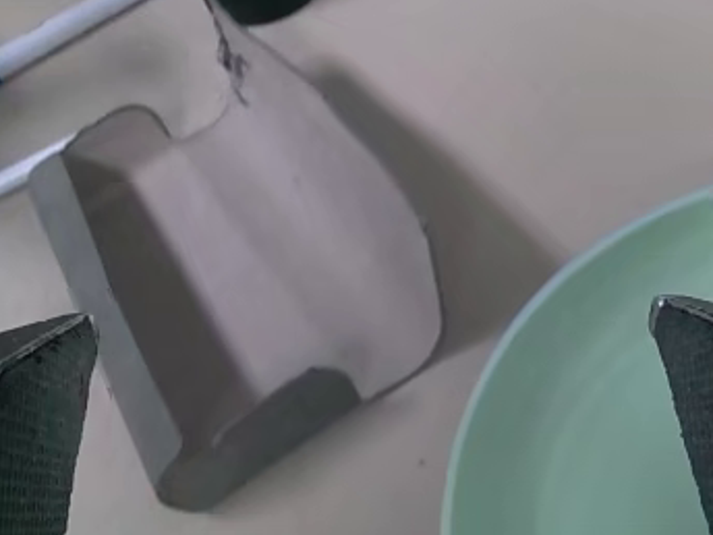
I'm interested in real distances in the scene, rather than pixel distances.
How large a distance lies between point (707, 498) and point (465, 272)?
15.9 cm

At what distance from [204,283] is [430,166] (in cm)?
8.6

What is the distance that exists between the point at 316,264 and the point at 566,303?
3.58 inches

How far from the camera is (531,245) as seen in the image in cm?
24.9

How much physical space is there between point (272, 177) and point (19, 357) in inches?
8.79

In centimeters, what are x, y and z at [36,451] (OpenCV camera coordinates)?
(-3.2, 1.8, 7.9)

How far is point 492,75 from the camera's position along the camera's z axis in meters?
0.301

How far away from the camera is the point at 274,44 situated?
35.4 centimetres

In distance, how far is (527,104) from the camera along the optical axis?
28.7 centimetres

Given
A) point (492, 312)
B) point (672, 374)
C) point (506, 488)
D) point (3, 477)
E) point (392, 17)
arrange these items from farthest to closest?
point (392, 17)
point (492, 312)
point (506, 488)
point (672, 374)
point (3, 477)

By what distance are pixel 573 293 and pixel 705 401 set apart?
0.110 meters

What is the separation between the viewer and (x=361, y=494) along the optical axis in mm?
215

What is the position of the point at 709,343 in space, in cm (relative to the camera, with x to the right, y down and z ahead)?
(3.8, 0.8, 9.1)

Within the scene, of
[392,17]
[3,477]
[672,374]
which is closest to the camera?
[3,477]

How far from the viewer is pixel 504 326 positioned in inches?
9.20

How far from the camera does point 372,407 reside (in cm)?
22.9

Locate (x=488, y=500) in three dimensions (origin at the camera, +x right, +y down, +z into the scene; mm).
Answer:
(29, 51, 181)

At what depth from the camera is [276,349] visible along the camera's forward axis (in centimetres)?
24.4

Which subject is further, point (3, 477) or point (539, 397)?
point (539, 397)

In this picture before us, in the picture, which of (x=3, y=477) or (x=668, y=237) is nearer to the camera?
(x=3, y=477)

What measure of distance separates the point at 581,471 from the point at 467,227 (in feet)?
0.306

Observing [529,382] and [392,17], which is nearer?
[529,382]

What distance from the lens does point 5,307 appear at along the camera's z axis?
300mm
